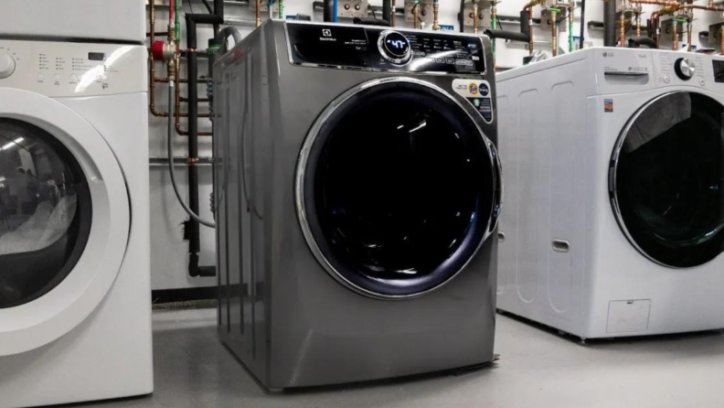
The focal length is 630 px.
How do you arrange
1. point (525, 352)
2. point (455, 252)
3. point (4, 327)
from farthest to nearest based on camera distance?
point (525, 352)
point (455, 252)
point (4, 327)

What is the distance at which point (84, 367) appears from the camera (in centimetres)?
146

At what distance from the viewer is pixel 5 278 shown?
1415mm

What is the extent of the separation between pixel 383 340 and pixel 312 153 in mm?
517

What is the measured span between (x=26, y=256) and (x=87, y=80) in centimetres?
42

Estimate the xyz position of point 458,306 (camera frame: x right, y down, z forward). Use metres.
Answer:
(0.26, 0.28, 1.70)

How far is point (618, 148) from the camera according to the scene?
6.39 feet

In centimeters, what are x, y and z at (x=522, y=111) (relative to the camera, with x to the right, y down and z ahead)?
(59, -34, 229)

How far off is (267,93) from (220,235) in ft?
2.28

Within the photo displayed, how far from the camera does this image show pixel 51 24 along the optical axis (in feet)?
4.67

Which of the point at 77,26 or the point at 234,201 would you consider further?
the point at 234,201

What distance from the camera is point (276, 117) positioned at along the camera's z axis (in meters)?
1.50

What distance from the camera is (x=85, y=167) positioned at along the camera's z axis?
1418 millimetres

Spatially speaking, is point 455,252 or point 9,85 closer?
point 9,85

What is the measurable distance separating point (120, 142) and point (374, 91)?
615 millimetres

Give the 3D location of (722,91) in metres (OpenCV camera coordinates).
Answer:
(1.21, -0.38, 2.11)

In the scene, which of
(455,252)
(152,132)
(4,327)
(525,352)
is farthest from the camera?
(152,132)

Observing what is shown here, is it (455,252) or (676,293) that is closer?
(455,252)

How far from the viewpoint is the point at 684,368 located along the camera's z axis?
5.92 feet

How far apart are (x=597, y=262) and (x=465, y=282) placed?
0.51 meters

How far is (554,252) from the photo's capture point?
2119mm

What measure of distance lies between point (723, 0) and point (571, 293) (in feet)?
7.88

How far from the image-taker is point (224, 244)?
200cm
